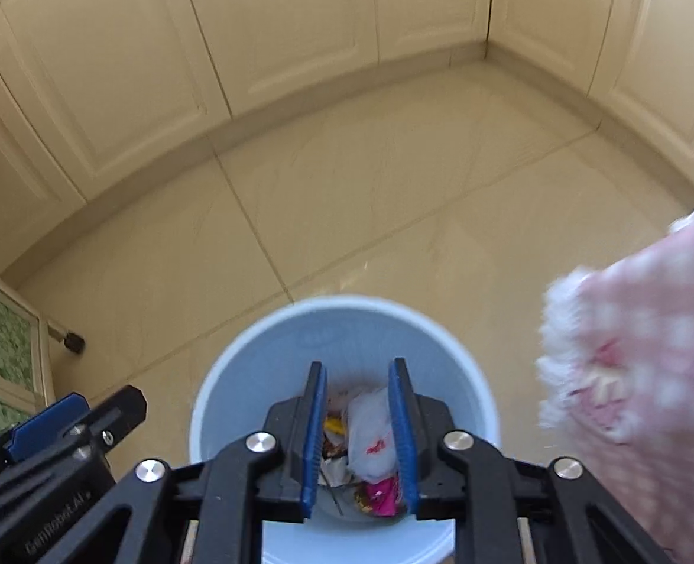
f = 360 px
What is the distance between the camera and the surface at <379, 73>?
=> about 35.1 inches
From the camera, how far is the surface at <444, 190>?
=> about 27.6 inches
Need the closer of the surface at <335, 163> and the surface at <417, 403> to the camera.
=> the surface at <417, 403>
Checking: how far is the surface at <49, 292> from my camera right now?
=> about 27.6 inches
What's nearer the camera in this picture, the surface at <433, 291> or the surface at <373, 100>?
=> the surface at <433, 291>
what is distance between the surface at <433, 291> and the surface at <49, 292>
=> about 35.8 inches
